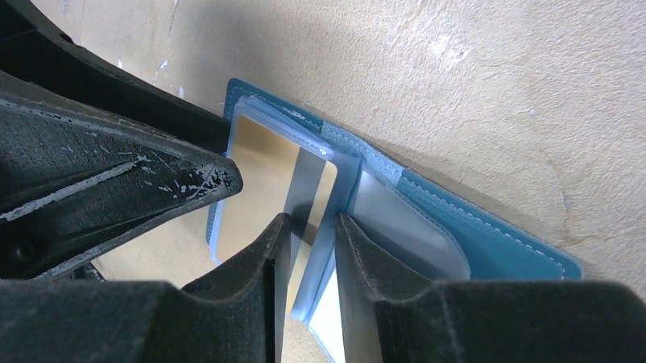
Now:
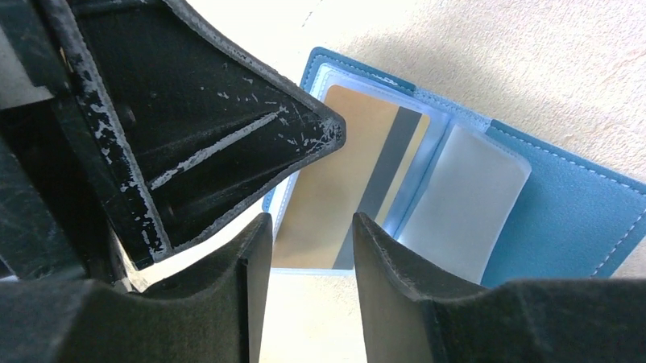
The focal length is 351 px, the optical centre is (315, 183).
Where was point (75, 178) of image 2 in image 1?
out of view
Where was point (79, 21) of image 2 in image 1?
out of view
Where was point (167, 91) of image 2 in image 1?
moved
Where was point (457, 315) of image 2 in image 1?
on the gripper
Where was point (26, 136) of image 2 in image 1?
out of view
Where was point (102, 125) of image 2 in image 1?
out of view
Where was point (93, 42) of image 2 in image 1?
out of view
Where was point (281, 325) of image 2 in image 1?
hidden
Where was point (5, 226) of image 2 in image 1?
out of view
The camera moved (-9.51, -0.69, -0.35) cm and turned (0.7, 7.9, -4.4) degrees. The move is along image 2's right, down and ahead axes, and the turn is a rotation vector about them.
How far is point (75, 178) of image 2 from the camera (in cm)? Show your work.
Same point in image 1: out of view, so can't triangulate
Depth ~ 7.5 cm
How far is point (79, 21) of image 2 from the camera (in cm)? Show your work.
Same point in image 1: out of view, so can't triangulate
Depth ~ 7.1 cm
